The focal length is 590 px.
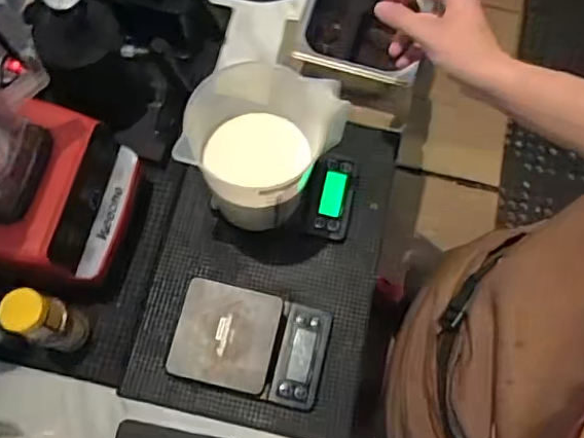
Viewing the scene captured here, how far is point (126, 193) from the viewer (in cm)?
74.5

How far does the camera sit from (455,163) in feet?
5.262

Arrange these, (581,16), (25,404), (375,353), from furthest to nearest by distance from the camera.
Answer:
(581,16), (375,353), (25,404)

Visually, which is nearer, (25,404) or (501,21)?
(25,404)

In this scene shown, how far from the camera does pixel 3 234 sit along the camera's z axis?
644mm

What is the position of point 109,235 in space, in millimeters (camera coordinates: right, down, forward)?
(-224, 21, 719)

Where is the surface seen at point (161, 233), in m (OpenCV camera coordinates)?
(-0.181, 0.021, 0.814)

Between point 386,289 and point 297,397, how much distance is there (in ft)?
2.602

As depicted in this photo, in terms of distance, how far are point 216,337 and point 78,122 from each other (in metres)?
0.309

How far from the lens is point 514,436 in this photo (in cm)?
36.2

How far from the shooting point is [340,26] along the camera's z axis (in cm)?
88.6

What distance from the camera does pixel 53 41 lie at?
0.689m

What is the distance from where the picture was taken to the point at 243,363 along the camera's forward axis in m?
0.738

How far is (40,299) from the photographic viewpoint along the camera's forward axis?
0.624 meters

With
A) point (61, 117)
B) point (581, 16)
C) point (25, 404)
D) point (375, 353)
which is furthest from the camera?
point (581, 16)

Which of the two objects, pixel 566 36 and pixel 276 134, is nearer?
pixel 276 134

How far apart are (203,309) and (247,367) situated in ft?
0.299

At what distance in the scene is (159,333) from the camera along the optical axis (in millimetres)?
777

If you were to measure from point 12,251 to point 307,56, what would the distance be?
1.454ft

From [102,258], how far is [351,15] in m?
0.503

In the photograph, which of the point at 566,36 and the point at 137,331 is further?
the point at 566,36

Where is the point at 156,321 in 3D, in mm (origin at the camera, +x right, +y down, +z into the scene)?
(-180, 136, 782)

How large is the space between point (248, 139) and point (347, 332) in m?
0.286
